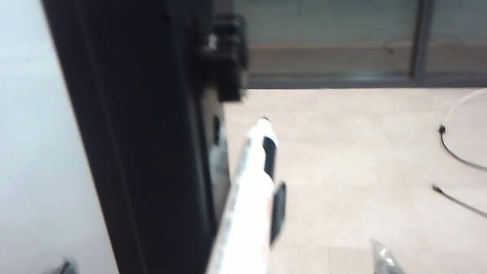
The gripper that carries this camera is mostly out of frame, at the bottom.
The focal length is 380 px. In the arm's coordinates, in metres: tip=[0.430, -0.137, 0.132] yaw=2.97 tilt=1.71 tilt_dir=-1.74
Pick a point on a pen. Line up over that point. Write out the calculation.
Pen: pixel (243, 228)
Going straight down, the gripper lands at: (224, 266)
Error right in the picture ≈ 0.004 m
Error up in the picture ≈ 0.011 m
Picture right, in the arm's axes = (cos(yaw), sin(yaw)) = (cos(2.97), sin(2.97)) = (-0.985, 0.171)
Picture up, in the arm's axes = (-sin(yaw), cos(yaw)) = (-0.171, -0.985)
Move = error right × picture right + error up × picture up = 0.004 × (-0.985, 0.171) + 0.011 × (-0.171, -0.985) = (-0.006, -0.010) m
Goal = tip + move = (0.430, -0.137) + (-0.006, -0.010) = (0.424, -0.147) m
Distance to move = √((-0.006)² + (-0.010)²) = 0.012 m
Already lined up (within 0.02 m)? 0.012 < 0.02, so yes
